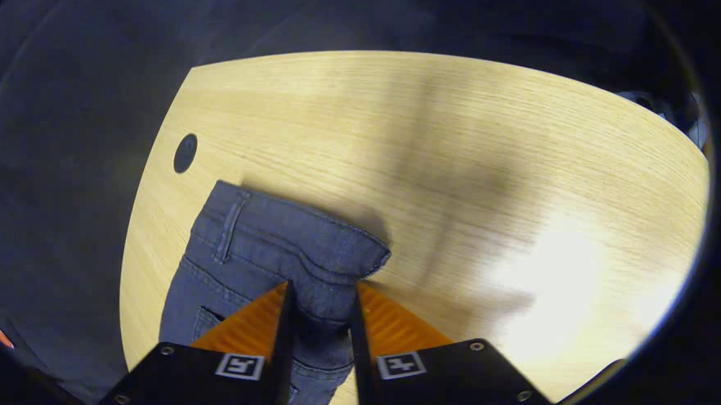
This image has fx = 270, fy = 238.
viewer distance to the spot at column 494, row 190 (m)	0.126
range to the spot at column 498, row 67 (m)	0.131
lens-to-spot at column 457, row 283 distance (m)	0.128
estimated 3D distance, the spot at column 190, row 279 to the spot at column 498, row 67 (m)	0.284
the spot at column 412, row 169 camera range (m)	0.148
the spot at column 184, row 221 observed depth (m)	0.244
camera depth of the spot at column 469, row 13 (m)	0.437
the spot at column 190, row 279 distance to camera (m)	0.168
